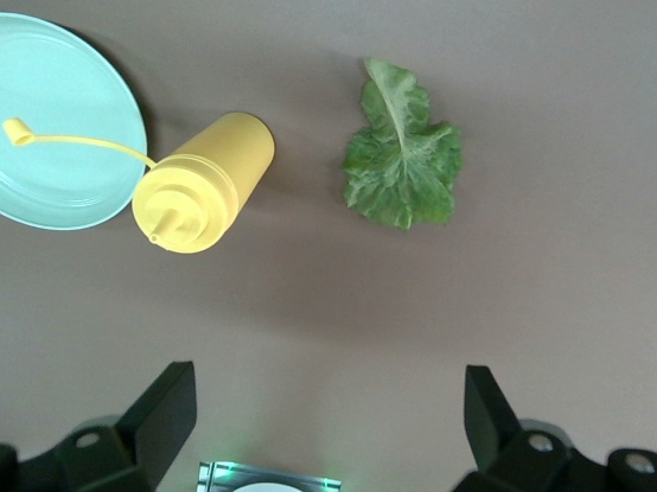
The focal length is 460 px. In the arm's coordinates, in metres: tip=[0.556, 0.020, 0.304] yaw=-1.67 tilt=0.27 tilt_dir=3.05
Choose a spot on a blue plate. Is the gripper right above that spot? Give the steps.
Blue plate: pixel (44, 77)
Spot straight below the gripper: (348, 154)
Gap right in the image ≈ -0.273 m
Gap up in the image ≈ 0.077 m
Image right, in the arm's axes = (cos(yaw), sin(yaw)) = (cos(-1.67), sin(-1.67)) = (-0.099, -0.995)
Image up, in the arm's axes = (-sin(yaw), cos(yaw)) = (0.995, -0.099)
Move = gap right × image right + gap up × image up = -0.273 × (-0.099, -0.995) + 0.077 × (0.995, -0.099) = (0.104, 0.264) m
New position = tip + move = (0.556, 0.020) + (0.104, 0.264) = (0.660, 0.284) m
Length of the move = √(0.104² + 0.264²) = 0.284 m
Lined up (within 0.02 m)? 0.284 ≥ 0.02, so no
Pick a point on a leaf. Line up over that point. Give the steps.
Leaf: pixel (402, 163)
Spot straight below the gripper: (348, 154)
Gap right in the image ≈ 0.051 m
Gap up in the image ≈ -0.006 m
Image right, in the arm's axes = (cos(yaw), sin(yaw)) = (cos(-1.67), sin(-1.67)) = (-0.099, -0.995)
Image up, in the arm's axes = (-sin(yaw), cos(yaw)) = (0.995, -0.099)
Move = gap right × image right + gap up × image up = 0.051 × (-0.099, -0.995) + (-0.006) × (0.995, -0.099) = (-0.011, -0.050) m
New position = tip + move = (0.556, 0.020) + (-0.011, -0.050) = (0.545, -0.030) m
Length of the move = √((-0.011)² + (-0.050)²) = 0.051 m
Lined up before the move (within 0.02 m)? 0.051 ≥ 0.02, so no
